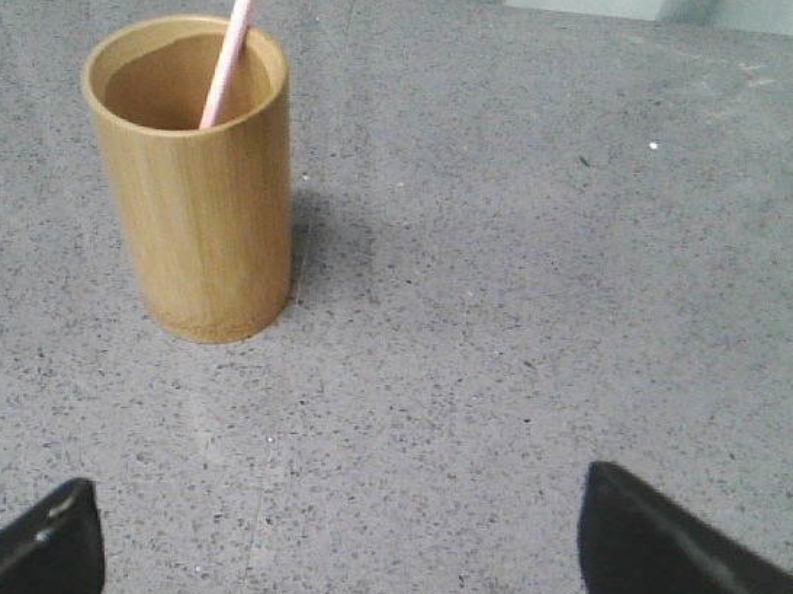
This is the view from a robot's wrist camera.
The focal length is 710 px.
Query: Would shifting the gripper to the right, as the camera sees it, shrink its sideways misalignment with the chopstick seen at (227, 63)?
Result: No.
Query: Sweeping your gaze up the frame from its lower edge, which would you notice first, the bamboo cylinder seen at (193, 177) or the chopstick seen at (227, 63)?
Result: The bamboo cylinder.
